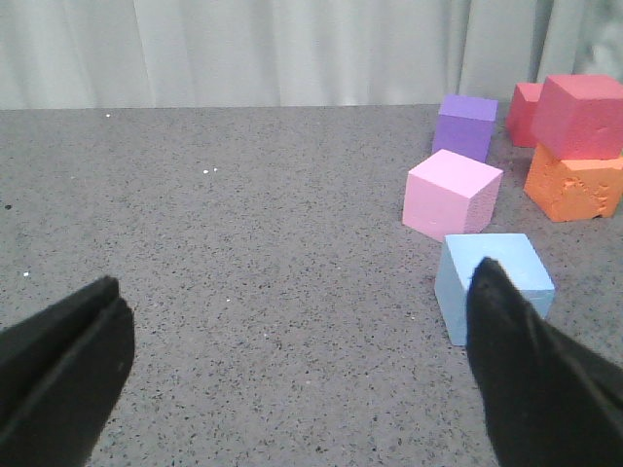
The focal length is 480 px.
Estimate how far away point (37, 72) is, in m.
0.681
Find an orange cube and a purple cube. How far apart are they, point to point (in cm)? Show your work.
Orange cube: pixel (582, 189), depth ≈ 44.7 cm
Purple cube: pixel (465, 121), depth ≈ 52.5 cm
Gap in the image plane ≈ 11.4 cm
Depth gap = 52.5 - 44.7 = 7.8 cm
Total distance = sqrt(gap in the image plane^2 + depth gap^2) = sqrt(11.4^2 + 7.8^2) = 13.8 cm
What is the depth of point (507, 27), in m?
0.639
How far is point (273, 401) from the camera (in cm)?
31.6
